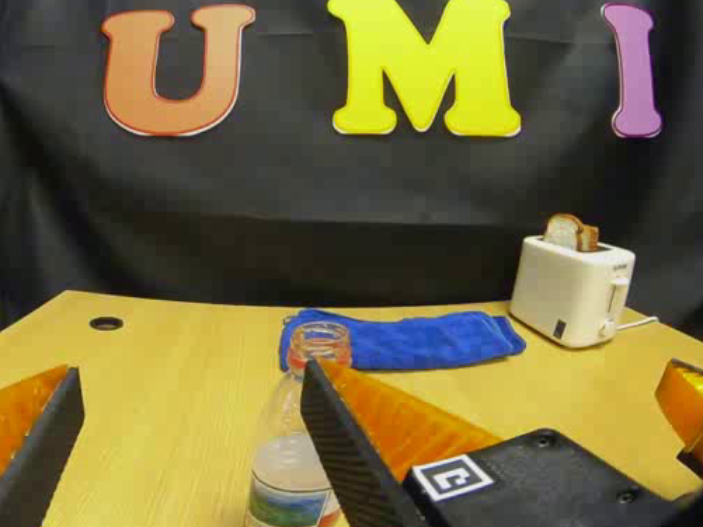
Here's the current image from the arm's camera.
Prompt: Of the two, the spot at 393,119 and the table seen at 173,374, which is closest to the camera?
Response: The table seen at 173,374

